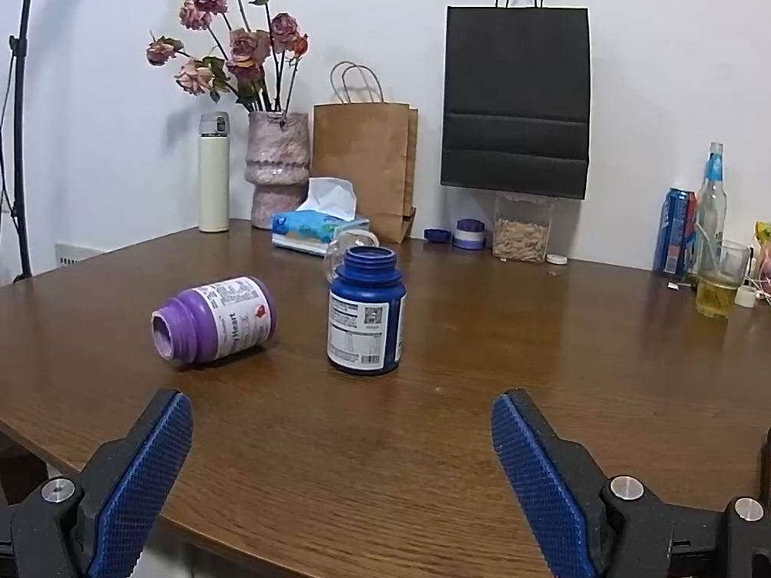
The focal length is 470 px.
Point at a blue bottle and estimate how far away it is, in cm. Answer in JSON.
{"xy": [364, 292], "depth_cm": 37.0}
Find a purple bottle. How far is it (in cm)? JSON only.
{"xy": [219, 320], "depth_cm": 37.1}
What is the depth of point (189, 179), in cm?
113.3
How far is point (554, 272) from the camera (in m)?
0.73
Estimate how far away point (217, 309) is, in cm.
37.3
